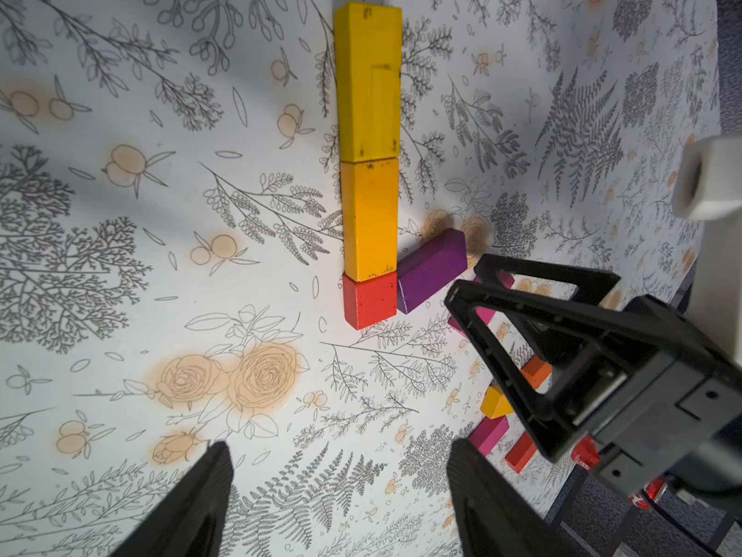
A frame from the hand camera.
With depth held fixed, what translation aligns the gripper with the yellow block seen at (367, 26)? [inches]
Right 0.5in; up 4.6in
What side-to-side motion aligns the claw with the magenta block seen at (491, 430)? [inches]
Right 6.6in
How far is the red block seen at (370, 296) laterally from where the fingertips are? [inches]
Right 0.8in
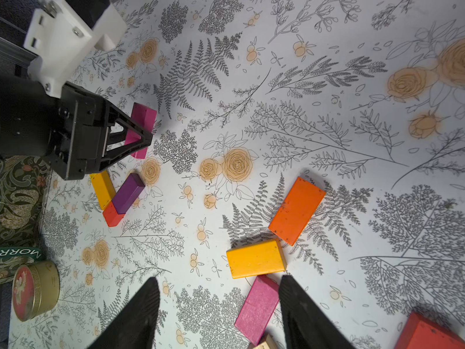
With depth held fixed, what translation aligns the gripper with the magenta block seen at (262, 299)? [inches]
Right 1.8in; down 4.4in
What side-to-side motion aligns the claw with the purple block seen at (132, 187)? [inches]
Left 5.3in
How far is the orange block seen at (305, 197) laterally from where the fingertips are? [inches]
Right 3.4in
